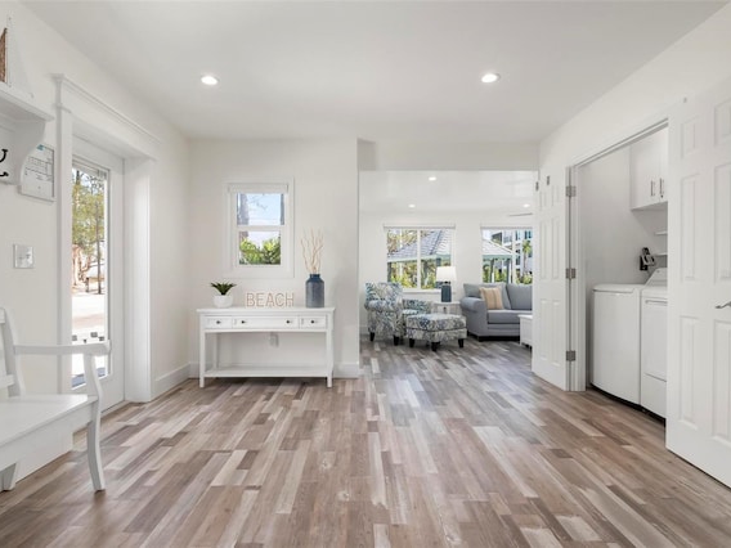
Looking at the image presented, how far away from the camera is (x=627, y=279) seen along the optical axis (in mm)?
3756

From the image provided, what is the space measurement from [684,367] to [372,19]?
2.58 meters

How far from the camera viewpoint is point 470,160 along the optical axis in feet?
14.1

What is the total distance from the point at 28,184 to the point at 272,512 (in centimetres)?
207

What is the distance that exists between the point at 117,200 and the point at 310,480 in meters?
2.71

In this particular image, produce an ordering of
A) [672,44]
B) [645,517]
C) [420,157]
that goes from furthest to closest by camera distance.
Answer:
[420,157] > [672,44] > [645,517]

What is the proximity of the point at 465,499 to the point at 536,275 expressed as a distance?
9.50 ft

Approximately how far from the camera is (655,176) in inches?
138

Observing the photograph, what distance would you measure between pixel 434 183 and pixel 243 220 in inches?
109

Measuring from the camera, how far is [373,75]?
277 cm

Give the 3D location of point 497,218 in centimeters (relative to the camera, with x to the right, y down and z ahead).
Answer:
(256, -109, 782)

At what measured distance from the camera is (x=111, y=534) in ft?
5.05

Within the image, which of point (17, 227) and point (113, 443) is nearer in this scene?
point (17, 227)

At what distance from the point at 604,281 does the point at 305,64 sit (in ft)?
10.5

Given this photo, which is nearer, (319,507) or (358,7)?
(319,507)

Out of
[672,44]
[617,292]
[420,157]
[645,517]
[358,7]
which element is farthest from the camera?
[420,157]

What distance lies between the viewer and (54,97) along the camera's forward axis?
2266 millimetres

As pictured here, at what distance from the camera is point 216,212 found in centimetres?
408

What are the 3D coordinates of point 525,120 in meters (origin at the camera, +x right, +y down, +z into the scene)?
(1.45, -1.39, 3.64)

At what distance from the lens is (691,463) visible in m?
2.20

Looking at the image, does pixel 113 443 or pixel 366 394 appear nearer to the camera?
pixel 113 443

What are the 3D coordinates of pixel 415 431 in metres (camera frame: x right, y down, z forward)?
(0.33, 1.05, 2.65)

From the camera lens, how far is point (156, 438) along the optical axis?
8.21 ft
